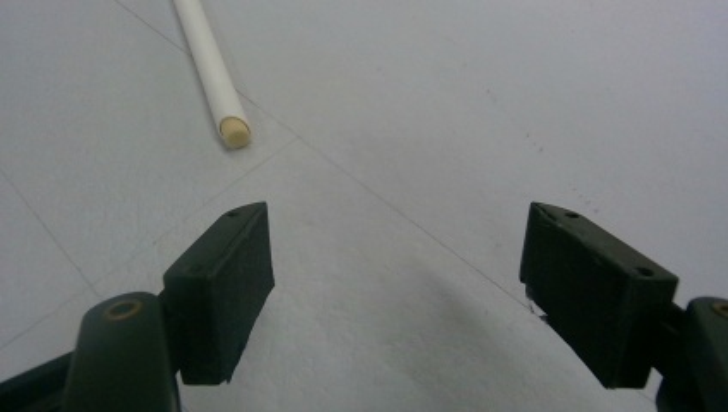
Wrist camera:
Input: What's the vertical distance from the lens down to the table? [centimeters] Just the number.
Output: 12.2
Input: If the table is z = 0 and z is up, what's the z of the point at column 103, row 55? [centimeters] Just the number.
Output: 0.0
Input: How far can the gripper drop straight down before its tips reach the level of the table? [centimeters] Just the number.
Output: 2.5
